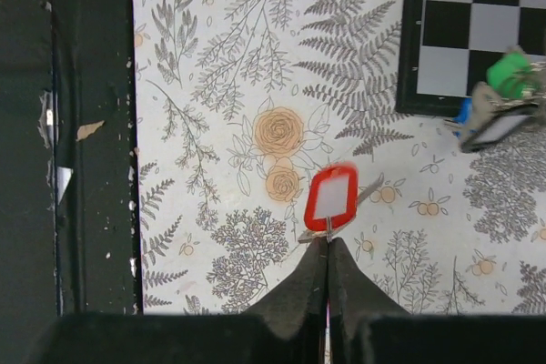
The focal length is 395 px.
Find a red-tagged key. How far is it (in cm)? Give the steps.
Pixel: (332, 198)
Edge pixels: (307, 197), (357, 197)
Size in pixels = 357 - 307 = 50 px
Actual size ≈ 2.1 cm
Distance from the camera = focal length × actual size / size in pixels = 395 × 2.1 / 50 = 16.6 cm
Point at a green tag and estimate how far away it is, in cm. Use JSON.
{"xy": [512, 73], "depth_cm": 18.5}
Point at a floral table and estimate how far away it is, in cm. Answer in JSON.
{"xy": [214, 111], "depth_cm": 31.3}
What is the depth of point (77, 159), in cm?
31.1
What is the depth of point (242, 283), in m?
0.307
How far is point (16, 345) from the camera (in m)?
0.303
